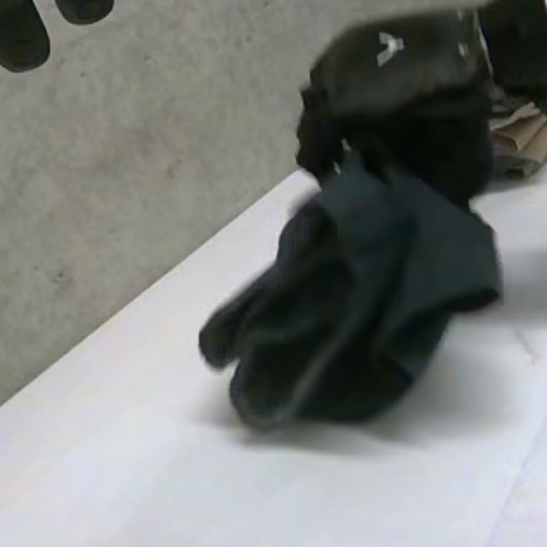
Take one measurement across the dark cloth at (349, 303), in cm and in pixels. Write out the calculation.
Real size ≈ 19.3 cm
Edges: (241, 416), (447, 201)
Size in the image = sqrt((447 - 241)^2 + (416 - 201)^2) = 298 px
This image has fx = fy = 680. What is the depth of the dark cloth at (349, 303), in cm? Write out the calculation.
Distance = focal length * real size / size in the image = 680 * 19.3 / 298 = 44.0 cm
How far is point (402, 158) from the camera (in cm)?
41.0
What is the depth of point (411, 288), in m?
0.394
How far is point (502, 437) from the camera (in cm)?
37.7
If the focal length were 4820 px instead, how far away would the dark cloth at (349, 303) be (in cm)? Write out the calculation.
Distance = focal length * real size / size in the image = 4820 * 19.3 / 298 = 312.2 cm
